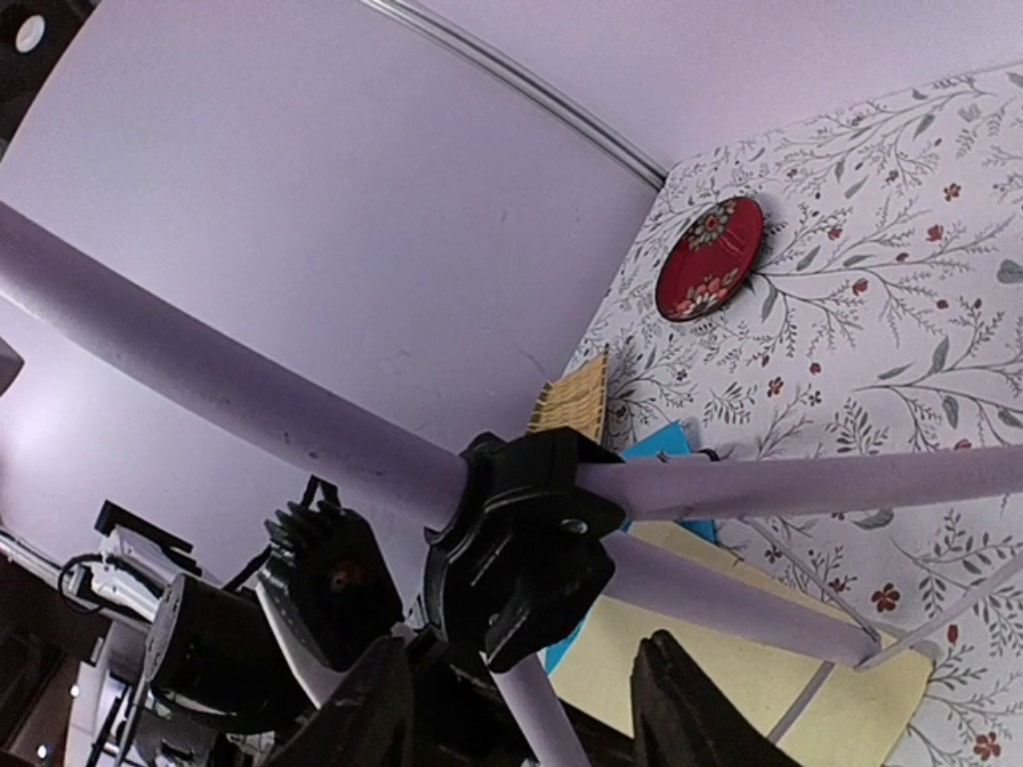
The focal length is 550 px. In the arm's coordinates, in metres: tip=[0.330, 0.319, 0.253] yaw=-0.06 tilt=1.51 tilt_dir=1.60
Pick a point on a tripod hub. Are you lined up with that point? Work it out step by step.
Tripod hub: pixel (520, 545)
Spot straight below the gripper: (942, 730)
Offset right in the image ~ 0.004 m
Offset up in the image ~ 0.026 m
Image right, in the arm's axes = (cos(yaw), sin(yaw)) = (cos(-0.06), sin(-0.06)) = (0.998, -0.060)
Image up, in the arm's axes = (-sin(yaw), cos(yaw)) = (0.060, 0.998)
Move = offset right * image right + offset up * image up = 0.004 * (0.998, -0.060) + 0.026 * (0.060, 0.998) = (0.006, 0.026) m
New position = tip + move = (0.330, 0.319) + (0.006, 0.026) = (0.336, 0.345) m
Length of the move = sqrt(0.006**2 + 0.026**2) = 0.027 m
Lined up (within 0.02 m)? 0.027 >= 0.02, so no
